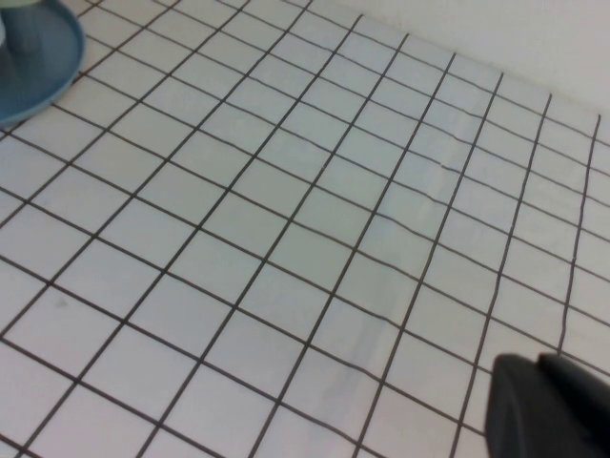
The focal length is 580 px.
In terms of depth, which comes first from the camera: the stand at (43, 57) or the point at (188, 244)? The point at (188, 244).
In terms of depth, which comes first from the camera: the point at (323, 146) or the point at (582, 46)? The point at (323, 146).
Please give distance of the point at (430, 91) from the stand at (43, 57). 12.6 inches.
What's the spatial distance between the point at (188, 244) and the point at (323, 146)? 5.6 inches.
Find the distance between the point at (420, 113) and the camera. 19.7 inches.
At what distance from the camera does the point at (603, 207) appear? 18.8 inches.
